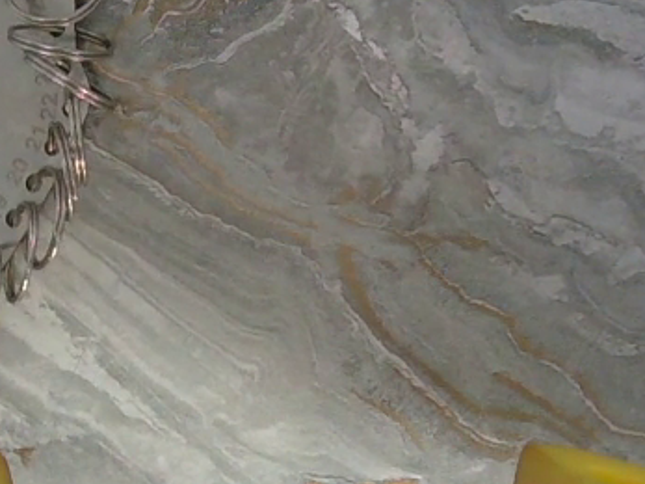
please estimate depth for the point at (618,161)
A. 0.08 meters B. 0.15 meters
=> B.
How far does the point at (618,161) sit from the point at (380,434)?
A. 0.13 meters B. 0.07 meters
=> B.
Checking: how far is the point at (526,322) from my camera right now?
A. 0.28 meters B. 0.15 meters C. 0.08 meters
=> B.
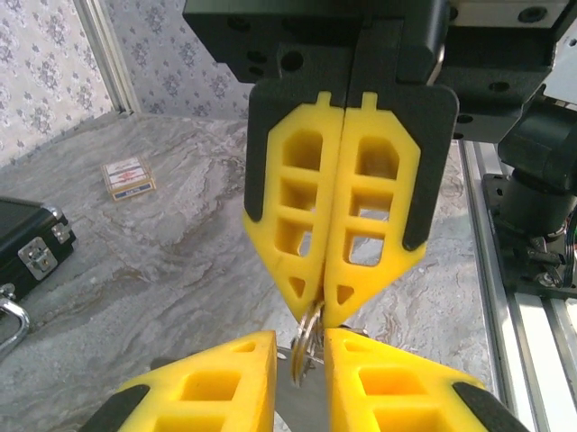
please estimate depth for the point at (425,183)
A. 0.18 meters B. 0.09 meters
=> B.
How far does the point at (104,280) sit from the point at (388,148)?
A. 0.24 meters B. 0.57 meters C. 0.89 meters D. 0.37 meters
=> D.
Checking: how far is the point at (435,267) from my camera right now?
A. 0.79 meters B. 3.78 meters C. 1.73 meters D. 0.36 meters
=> D.
